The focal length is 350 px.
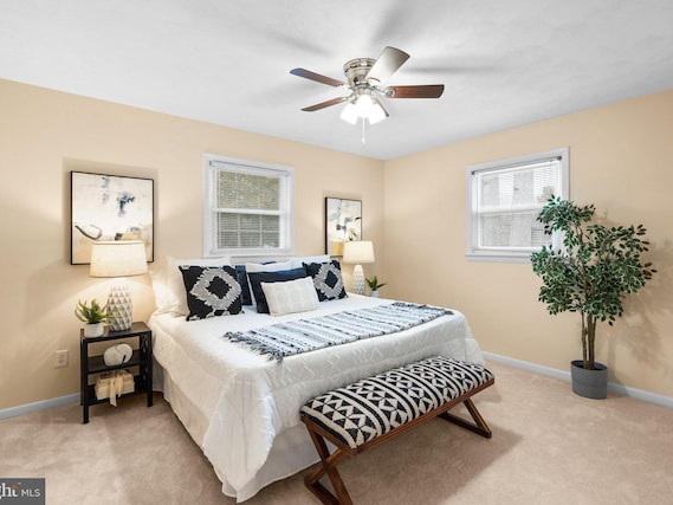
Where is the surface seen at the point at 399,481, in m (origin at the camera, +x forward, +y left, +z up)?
(1.90, -0.35, -1.26)

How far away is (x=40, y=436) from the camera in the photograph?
2353 millimetres

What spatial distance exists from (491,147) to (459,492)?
3329 mm

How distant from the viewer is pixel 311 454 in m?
2.06

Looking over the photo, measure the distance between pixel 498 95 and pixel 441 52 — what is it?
0.92 meters

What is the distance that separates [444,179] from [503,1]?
8.66 ft

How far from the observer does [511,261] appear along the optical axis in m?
3.69

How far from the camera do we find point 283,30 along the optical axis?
6.51 ft

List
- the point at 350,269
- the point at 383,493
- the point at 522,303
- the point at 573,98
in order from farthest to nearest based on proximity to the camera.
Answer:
the point at 350,269, the point at 522,303, the point at 573,98, the point at 383,493

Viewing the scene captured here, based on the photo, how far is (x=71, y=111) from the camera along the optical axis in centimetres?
283

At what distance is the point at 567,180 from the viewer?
3.28 m

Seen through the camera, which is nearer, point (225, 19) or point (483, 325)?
point (225, 19)

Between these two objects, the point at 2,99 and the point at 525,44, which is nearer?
the point at 525,44

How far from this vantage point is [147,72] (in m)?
2.49

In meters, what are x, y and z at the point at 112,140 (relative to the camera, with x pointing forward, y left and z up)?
(3.00, 1.90, 0.96)

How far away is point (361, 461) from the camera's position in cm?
208

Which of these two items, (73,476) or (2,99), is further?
(2,99)

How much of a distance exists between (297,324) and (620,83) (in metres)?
3.05

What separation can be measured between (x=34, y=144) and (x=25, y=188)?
1.12 ft

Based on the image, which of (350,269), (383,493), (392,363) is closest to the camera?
(383,493)

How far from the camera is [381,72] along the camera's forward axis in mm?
1991

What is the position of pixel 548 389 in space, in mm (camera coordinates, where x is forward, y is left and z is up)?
(3083, -1894, -1225)

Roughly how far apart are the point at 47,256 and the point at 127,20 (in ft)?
6.21
